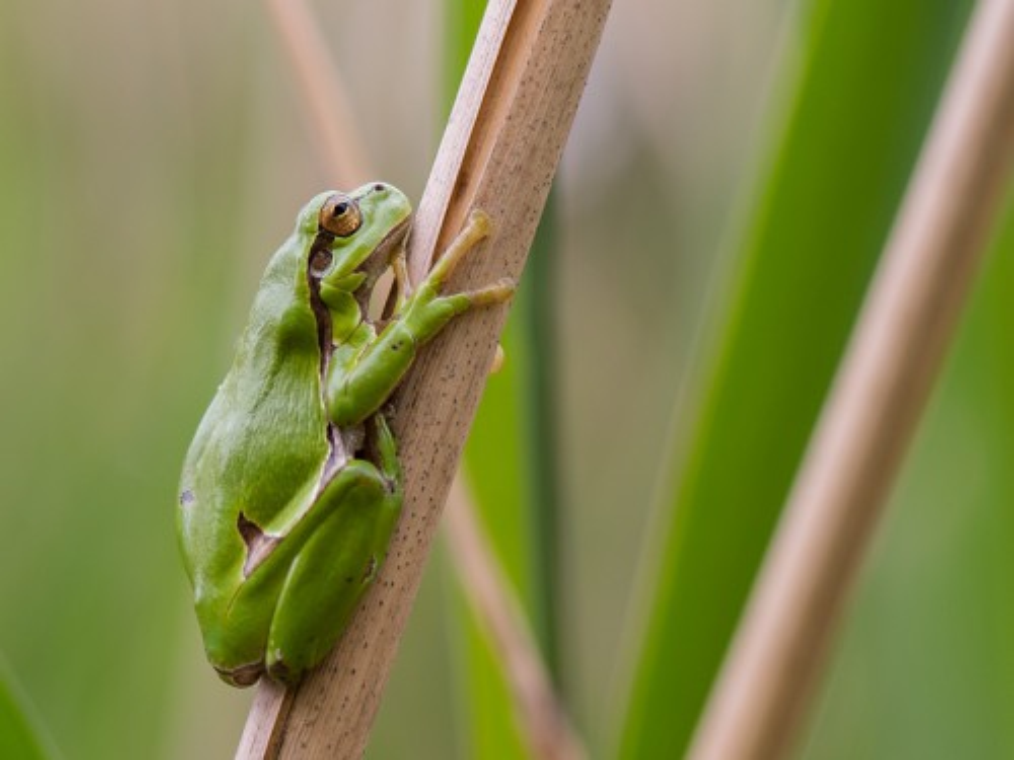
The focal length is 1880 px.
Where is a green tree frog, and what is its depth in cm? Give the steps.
Pixel: (311, 438)
Opposite edges: (238, 686), (384, 187)
Span in the image = √((384 − 238)² + (686 − 187)²) = 520 px
Real span ≈ 3.9 cm
Distance from the camera = focal length × real span ÷ span in the image = 1880 × 3.9 ÷ 520 = 14.1 cm
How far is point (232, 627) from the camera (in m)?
0.136
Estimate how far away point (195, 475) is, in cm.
14.4
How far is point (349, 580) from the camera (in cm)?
12.8
